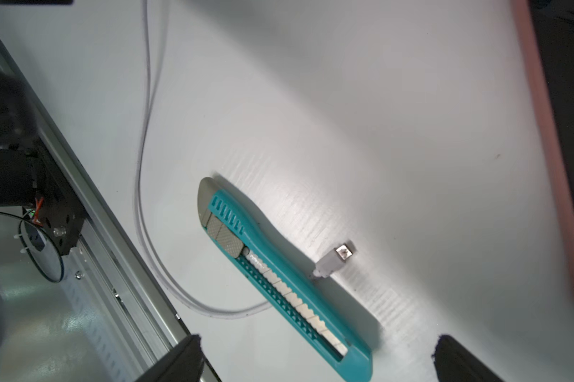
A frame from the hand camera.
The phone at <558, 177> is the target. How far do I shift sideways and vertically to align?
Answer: Right by 96 mm / up by 56 mm.
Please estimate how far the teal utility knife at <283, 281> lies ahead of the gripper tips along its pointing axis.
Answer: 52 mm.
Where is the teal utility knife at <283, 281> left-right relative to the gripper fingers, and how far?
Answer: Left by 22 mm.
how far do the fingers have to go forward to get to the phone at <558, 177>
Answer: 29 mm.
